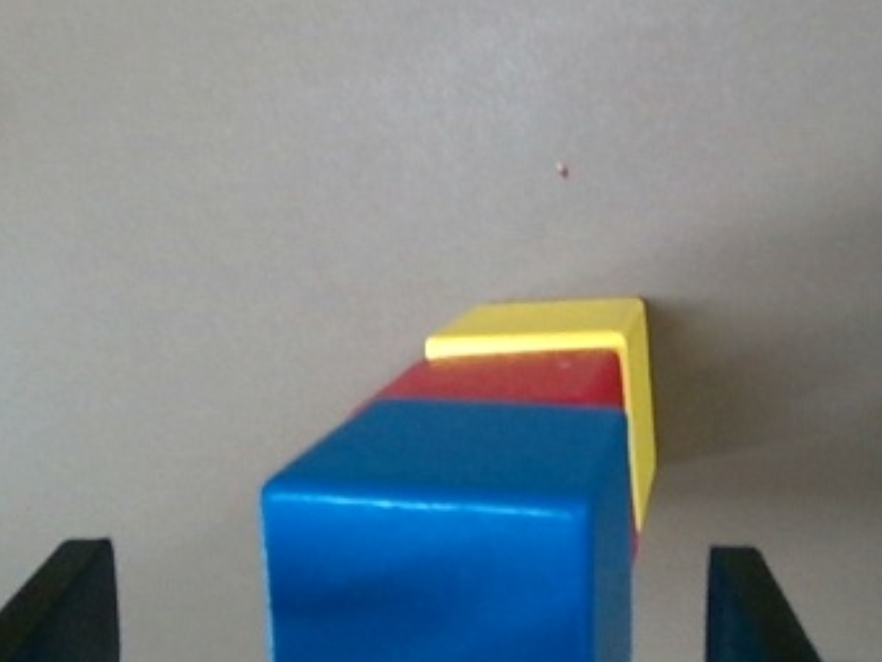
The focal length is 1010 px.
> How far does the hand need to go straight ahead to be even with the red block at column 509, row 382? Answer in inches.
2.1 in
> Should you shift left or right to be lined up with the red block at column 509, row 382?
Right
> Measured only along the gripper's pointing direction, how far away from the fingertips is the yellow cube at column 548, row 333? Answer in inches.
3.5 in
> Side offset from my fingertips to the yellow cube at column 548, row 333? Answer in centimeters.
Right by 2.6 cm
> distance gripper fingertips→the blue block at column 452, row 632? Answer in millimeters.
17 mm
